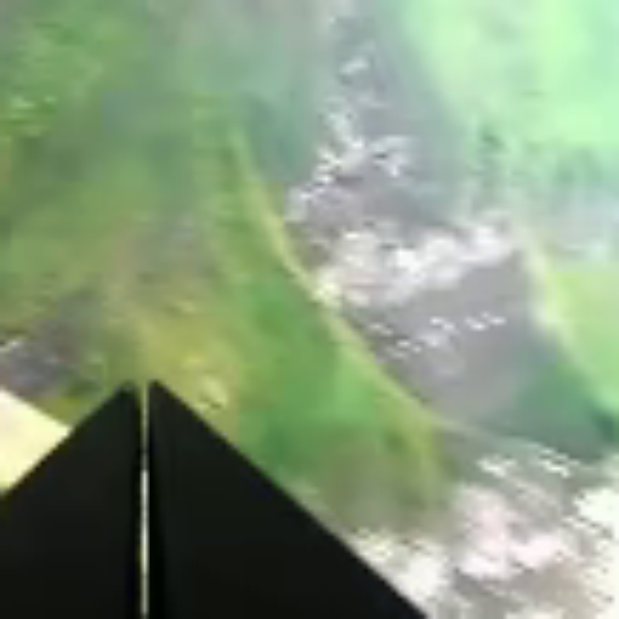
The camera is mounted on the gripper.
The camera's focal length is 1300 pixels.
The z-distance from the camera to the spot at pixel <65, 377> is 21.2 inches.
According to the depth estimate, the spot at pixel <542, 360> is 18.6 inches from the camera.
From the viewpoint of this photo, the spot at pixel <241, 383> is 20.1 inches away.
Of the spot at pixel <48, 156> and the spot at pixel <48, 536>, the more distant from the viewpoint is the spot at pixel <48, 156>.
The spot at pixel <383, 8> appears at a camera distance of 19.2 inches.
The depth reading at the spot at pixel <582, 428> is 18.4 inches.
